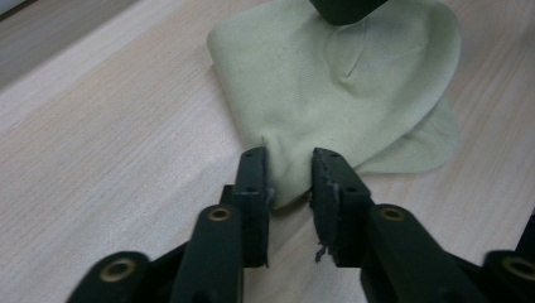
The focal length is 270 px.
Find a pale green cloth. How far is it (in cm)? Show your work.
Pixel: (333, 87)
Edges: (233, 115), (456, 58)
Apparent span = √((456 - 233)² + (115 - 58)²) = 230 px
True span ≈ 8.9 cm
Depth = focal length · true span / apparent span = 270 · 8.9 / 230 = 10.4 cm
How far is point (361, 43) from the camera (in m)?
0.109
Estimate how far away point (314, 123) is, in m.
0.102
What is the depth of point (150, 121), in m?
0.116
